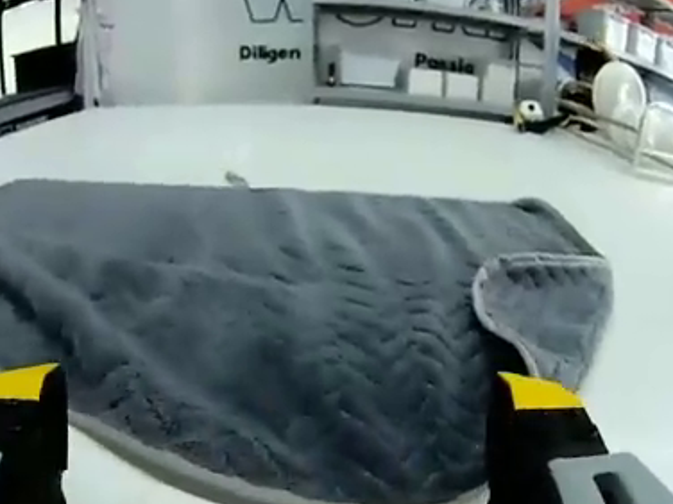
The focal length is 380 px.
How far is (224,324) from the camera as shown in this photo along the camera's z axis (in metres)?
0.212

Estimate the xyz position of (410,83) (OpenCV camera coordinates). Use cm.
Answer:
(50.8, -105.2, 221.4)

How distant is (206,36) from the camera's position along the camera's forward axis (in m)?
2.328

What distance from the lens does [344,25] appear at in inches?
92.50

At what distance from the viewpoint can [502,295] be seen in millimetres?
244

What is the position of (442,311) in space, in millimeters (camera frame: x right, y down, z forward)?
(69, 39, 237)

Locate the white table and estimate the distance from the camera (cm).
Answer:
(265, 143), 61.4 cm

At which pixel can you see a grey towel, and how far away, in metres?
(265,313), 0.224 metres

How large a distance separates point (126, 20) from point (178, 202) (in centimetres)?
272.0

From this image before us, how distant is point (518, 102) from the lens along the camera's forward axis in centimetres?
228.8

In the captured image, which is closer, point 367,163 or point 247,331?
point 247,331

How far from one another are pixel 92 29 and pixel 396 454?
9.584 feet

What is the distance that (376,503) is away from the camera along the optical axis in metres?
0.127

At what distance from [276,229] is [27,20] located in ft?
14.711

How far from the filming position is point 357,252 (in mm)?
295

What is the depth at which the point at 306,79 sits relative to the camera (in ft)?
8.348

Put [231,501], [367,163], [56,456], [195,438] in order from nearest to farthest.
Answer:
[56,456]
[231,501]
[195,438]
[367,163]

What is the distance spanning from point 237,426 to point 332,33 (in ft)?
9.052

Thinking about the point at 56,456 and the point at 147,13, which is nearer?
the point at 56,456
